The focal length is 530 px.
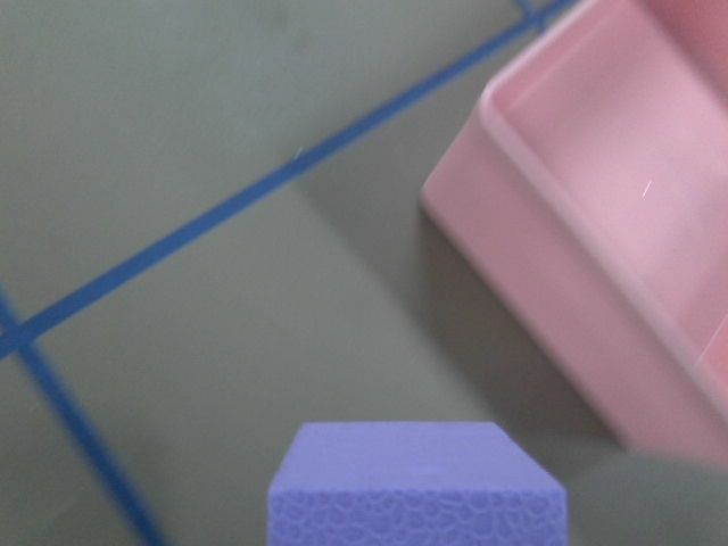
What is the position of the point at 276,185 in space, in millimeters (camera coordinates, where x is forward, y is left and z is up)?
(319, 53, 54)

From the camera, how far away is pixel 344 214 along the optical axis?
326 mm

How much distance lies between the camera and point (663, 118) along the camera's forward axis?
16.55 inches

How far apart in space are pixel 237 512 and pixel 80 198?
7.33 inches

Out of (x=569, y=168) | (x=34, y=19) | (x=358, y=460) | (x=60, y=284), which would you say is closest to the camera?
(x=358, y=460)

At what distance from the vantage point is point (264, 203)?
314 mm

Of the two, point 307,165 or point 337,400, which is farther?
point 307,165

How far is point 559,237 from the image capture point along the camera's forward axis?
26.6cm

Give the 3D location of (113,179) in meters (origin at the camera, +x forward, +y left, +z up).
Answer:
(0.292, 0.139, 0.053)

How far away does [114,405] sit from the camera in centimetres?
26.6

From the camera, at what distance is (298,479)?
0.331ft

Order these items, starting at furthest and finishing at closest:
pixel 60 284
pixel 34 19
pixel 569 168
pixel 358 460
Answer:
pixel 569 168
pixel 34 19
pixel 60 284
pixel 358 460

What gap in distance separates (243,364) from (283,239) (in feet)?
0.249

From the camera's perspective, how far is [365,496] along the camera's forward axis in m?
0.096

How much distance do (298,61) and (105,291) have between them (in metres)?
0.186

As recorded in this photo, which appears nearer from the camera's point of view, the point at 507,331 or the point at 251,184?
the point at 251,184

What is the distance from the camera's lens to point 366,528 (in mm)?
94

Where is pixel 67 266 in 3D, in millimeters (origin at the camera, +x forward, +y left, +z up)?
(275, 155, 4)

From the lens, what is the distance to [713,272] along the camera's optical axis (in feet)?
1.293

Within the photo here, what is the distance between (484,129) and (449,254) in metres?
0.102

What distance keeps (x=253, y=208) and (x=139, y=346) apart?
0.099m

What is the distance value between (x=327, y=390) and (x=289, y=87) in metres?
0.191

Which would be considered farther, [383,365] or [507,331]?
[507,331]
